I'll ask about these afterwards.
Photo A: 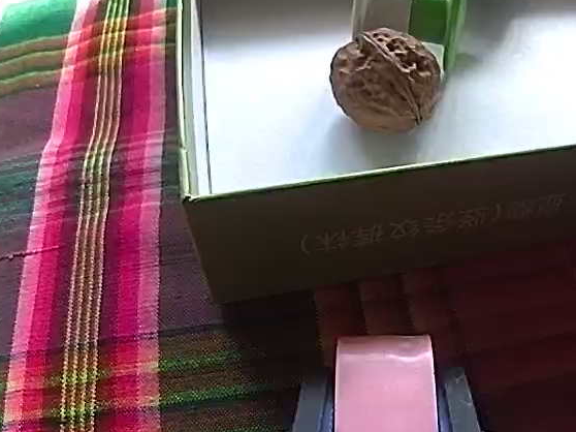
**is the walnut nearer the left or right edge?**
Right.

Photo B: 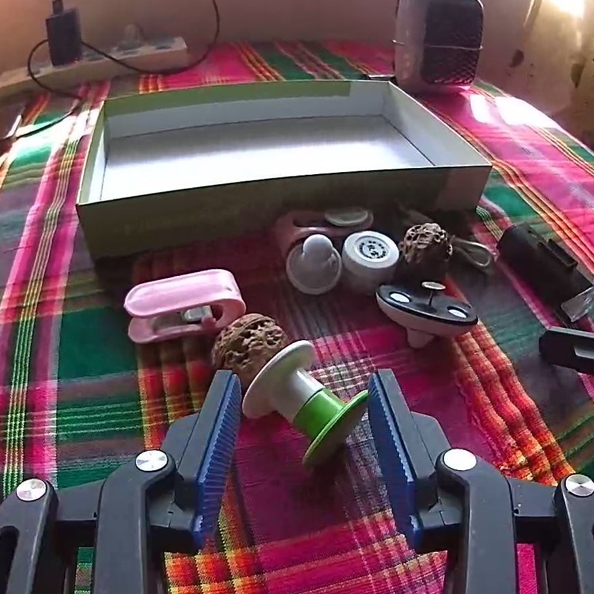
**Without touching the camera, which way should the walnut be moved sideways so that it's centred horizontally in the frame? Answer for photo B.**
Left.

